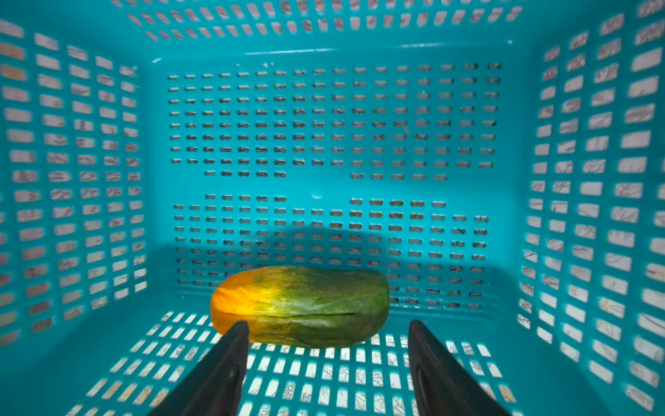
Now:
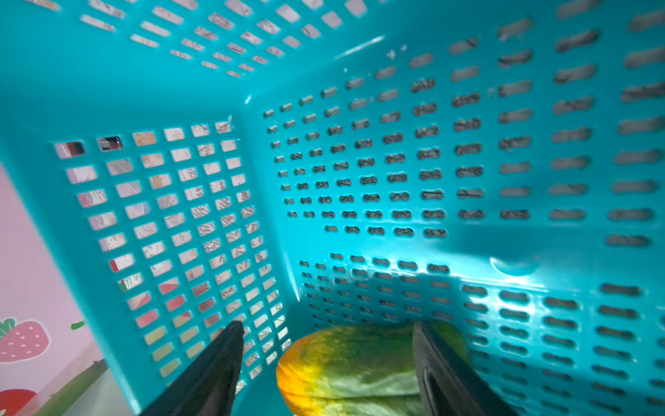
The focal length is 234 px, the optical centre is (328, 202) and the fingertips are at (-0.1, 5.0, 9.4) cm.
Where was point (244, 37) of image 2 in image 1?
[171, 13]
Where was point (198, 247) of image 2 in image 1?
[70, 154]
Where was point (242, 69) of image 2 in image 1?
[160, 35]
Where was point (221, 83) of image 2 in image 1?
[137, 38]
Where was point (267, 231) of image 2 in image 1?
[146, 172]
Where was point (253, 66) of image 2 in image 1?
[170, 36]
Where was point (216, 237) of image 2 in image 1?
[93, 154]
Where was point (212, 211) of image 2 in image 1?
[96, 130]
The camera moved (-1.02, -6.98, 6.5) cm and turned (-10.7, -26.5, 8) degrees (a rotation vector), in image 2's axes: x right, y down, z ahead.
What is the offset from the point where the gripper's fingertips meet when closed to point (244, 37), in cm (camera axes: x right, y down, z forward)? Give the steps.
Match in image 1: (171, 13)
Lens distortion: small, but non-square pixels can throw off triangulation
Estimated depth ≈ 9.9 cm
Right of the camera ≈ -3.6 cm
Down from the camera ≈ -6.6 cm
From the fingertips = (right, down, depth) - fingertips = (-3.6, -6.6, 9.9) - (-0.1, 5.0, 9.4) = (-3.5, -11.6, 0.5) cm
Between the fingers? no
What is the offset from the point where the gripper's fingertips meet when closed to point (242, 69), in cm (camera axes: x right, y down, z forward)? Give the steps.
Match in image 1: (160, 35)
Lens distortion: small, but non-square pixels can throw off triangulation
Estimated depth ≈ 12.5 cm
Right of the camera ≈ -4.6 cm
Down from the camera ≈ -6.7 cm
From the fingertips = (right, down, depth) - fingertips = (-4.6, -6.7, 12.5) - (-0.1, 5.0, 9.4) = (-4.5, -11.7, 3.1) cm
Between the fingers? no
